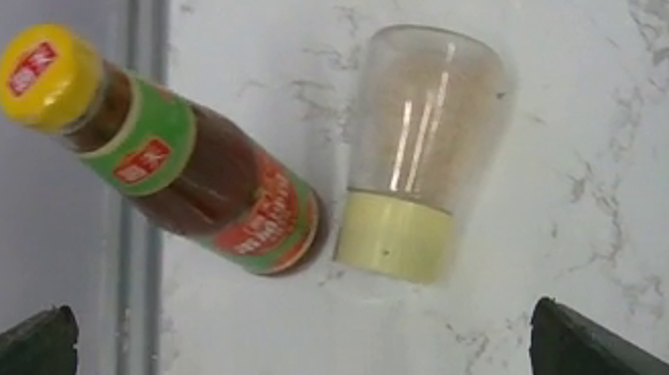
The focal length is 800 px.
**Question:** If we only count the gripper's forward direction, how far is the lid located at 394,238 from the fingertips (centimetres)?
**Answer:** 12.9 cm

**Question:** Right or left: which way to slide the gripper toward the lid located at 394,238?
**Answer:** right

